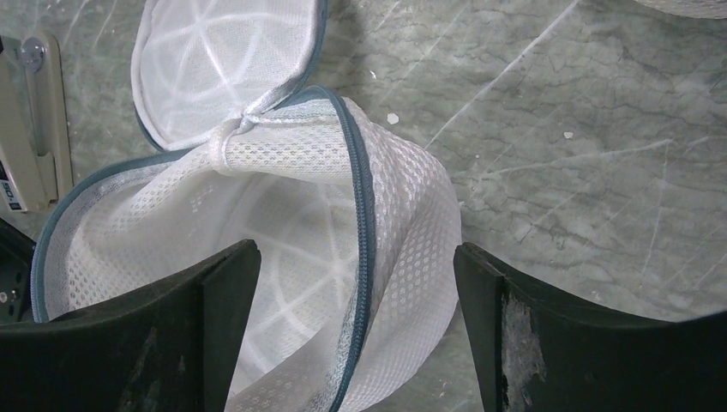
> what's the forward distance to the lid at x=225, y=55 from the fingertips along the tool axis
Something like 12.1 cm.
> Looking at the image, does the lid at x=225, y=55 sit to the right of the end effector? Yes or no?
no
